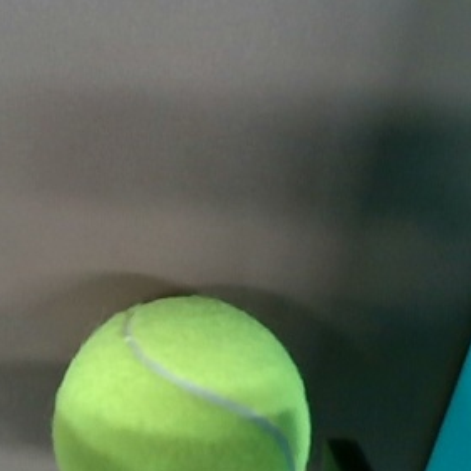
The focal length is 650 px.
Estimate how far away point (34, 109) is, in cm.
17.0
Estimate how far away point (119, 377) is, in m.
0.152
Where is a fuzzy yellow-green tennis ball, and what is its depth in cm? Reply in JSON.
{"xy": [181, 418], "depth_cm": 14.5}
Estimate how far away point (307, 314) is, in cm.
20.0
